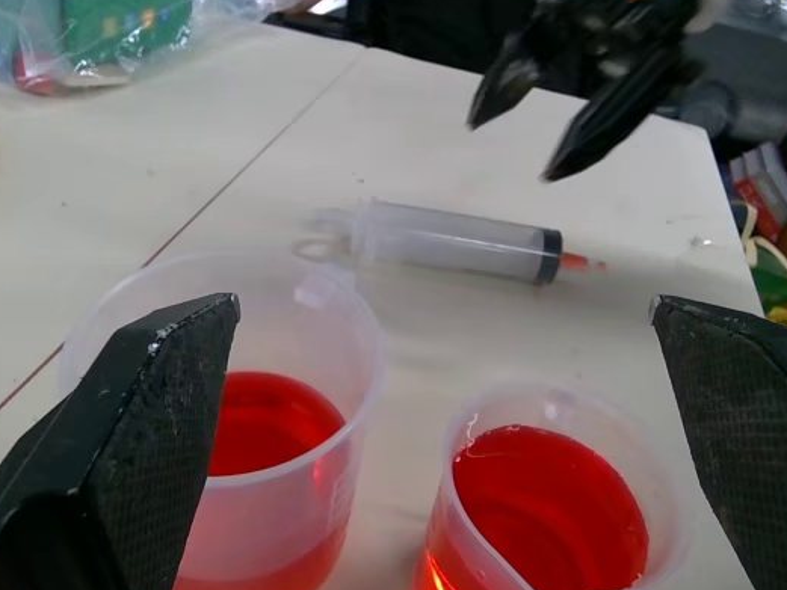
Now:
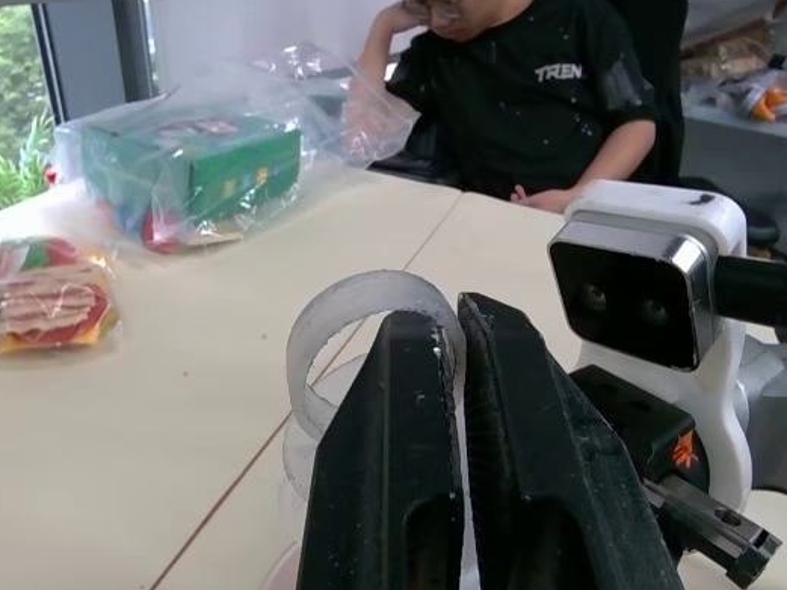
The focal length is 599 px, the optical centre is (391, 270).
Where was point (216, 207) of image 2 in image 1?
[96, 46]
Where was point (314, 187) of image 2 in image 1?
[208, 35]
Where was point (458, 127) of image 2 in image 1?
out of view
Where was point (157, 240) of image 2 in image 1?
[30, 78]
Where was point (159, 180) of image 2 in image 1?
[24, 9]
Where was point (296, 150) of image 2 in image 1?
out of view
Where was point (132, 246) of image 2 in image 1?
[3, 88]
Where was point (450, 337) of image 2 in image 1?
on the gripper
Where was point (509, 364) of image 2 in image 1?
on the gripper
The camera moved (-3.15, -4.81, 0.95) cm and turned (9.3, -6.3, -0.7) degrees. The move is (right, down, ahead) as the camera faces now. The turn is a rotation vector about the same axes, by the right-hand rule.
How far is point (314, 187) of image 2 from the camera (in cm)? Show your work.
In image 1: (208, 35)
Lens distortion: small
Corrected for the turn = (208, 35) rotated by (-9.3, 6.3, 0.7) degrees = (287, 144)
Parallax in y = 144 - 187 = -43 px
Pixels from centre = 144 - 270 = -126 px
Depth = (focal length * move down - pixels from centre * move ahead) / parallax = (599 * (-4.81) - (-126) * 0.95) / (-43) = (-2881.19 - (-119.7)) / (-43) = -2761.49 / (-43) = 64.2 cm
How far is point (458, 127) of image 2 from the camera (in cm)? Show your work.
In image 1: out of view, so can't triangulate
Depth by eye ≈ 106.5 cm
